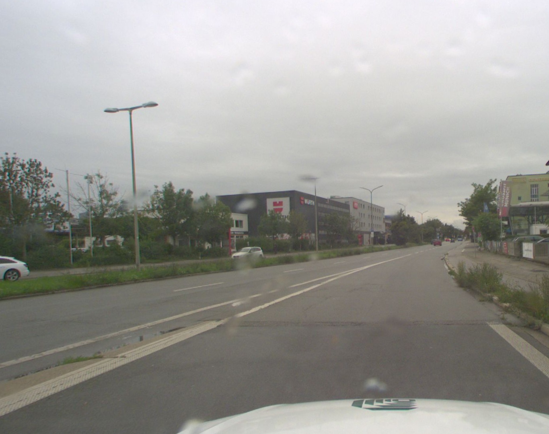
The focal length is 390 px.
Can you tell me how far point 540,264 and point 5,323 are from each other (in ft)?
69.0

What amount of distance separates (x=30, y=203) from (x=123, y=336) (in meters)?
32.3

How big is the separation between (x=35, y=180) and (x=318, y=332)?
3623cm

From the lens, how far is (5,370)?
21.0 ft

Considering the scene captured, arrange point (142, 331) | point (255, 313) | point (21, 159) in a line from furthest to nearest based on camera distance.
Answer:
point (21, 159), point (255, 313), point (142, 331)

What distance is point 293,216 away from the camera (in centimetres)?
7906

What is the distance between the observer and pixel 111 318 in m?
10.1

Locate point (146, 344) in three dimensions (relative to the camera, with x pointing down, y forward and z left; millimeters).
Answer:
(2018, 6781, 1908)

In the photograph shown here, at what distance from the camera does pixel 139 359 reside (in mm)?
5926

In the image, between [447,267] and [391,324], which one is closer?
[391,324]

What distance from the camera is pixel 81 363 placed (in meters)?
5.95

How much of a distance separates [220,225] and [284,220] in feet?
51.6

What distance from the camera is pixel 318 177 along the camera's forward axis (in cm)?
4172

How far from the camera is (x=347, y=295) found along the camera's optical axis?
1203 centimetres

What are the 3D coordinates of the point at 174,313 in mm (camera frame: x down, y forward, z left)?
(2352, 10368, 2274)

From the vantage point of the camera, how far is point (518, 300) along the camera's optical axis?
6.83 metres

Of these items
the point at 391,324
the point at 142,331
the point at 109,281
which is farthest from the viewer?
the point at 109,281

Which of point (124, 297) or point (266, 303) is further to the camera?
point (124, 297)

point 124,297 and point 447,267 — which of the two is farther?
point 447,267

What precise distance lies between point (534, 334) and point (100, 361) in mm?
6566

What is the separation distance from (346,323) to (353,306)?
2148 millimetres

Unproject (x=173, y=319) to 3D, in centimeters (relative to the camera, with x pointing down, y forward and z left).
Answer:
(229, 947, 210)

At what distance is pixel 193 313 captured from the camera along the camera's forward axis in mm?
9990
